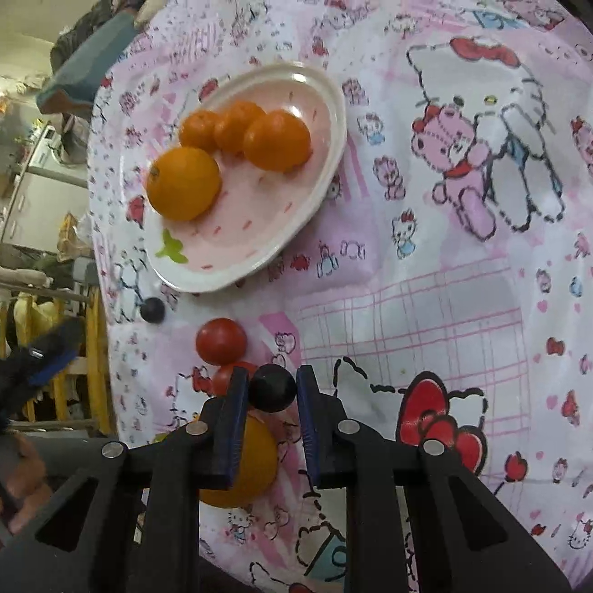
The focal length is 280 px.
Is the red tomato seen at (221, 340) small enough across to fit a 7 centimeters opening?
yes
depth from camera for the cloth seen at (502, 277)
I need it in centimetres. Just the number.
8.8
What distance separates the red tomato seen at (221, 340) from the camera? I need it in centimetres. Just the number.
16.9
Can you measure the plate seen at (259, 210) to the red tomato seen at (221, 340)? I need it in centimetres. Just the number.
9.2
